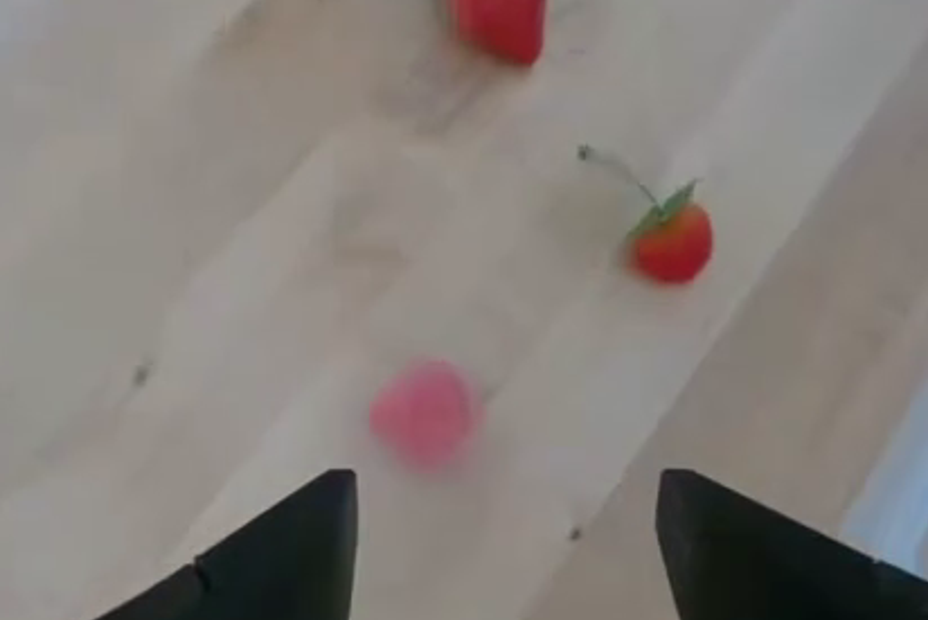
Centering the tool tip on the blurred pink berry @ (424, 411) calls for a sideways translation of 17 millimetres to the left.
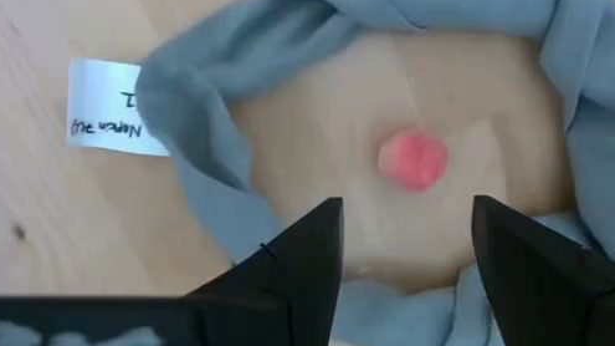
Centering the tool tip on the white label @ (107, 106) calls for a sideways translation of 116 millimetres to the left.
